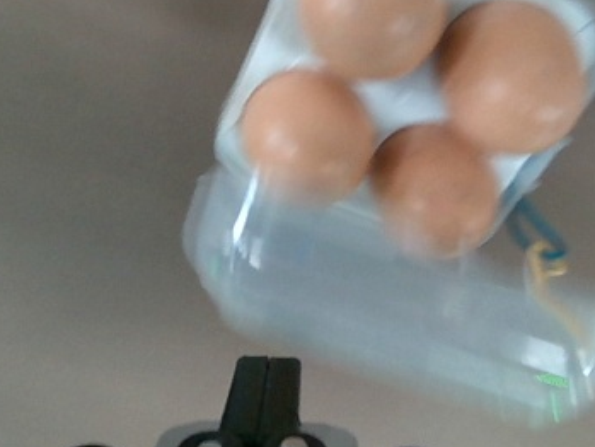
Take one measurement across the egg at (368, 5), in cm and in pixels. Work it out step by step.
True size ~ 4.0 cm
Edge pixels: (299, 5), (445, 5)
Size in pixels = 445 - 299 = 146 px
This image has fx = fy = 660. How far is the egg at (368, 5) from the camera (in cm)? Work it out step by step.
Distance from the camera = focal length * true size / size in pixels = 660 * 4.0 / 146 = 18.1 cm
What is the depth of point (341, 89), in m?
0.201
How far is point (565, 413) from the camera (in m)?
0.328
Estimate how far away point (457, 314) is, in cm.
27.9
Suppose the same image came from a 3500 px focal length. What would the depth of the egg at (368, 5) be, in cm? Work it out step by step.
Distance from the camera = focal length * true size / size in pixels = 3500 * 4.0 / 146 = 95.9 cm
